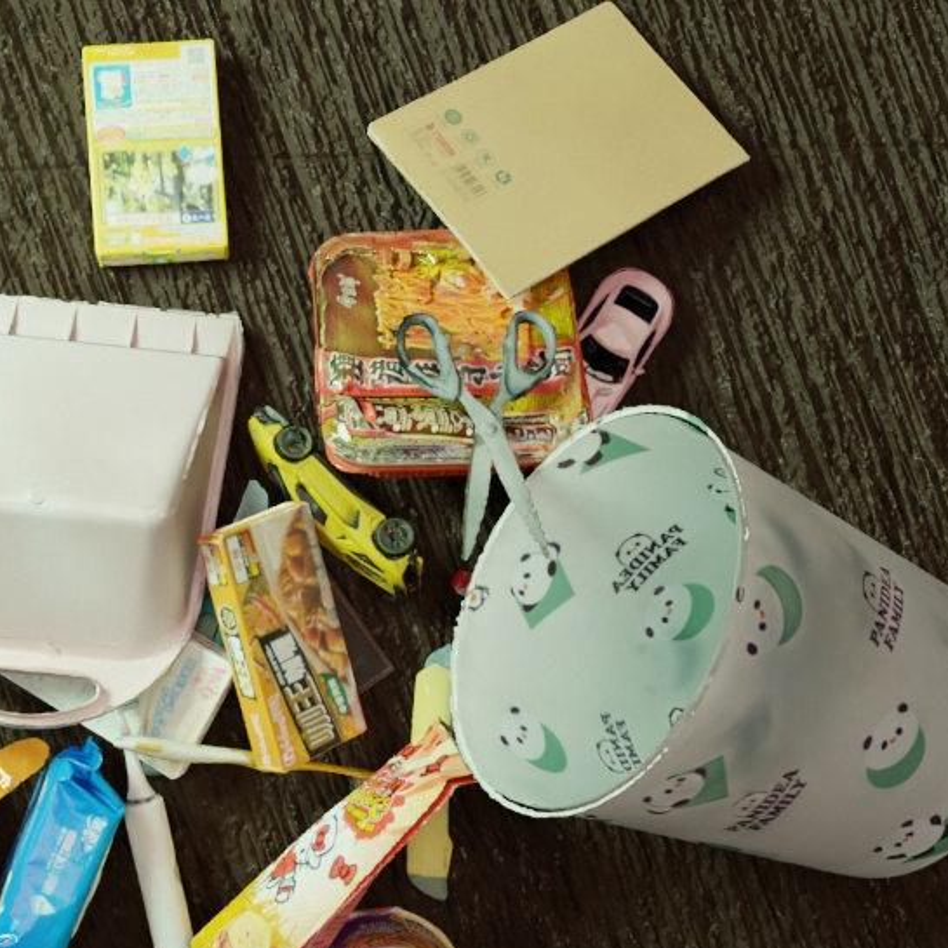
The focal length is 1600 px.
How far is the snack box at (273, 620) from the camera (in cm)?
98.3
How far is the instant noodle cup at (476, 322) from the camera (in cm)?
99.6
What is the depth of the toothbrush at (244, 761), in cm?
100.1
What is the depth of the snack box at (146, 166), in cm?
104.4
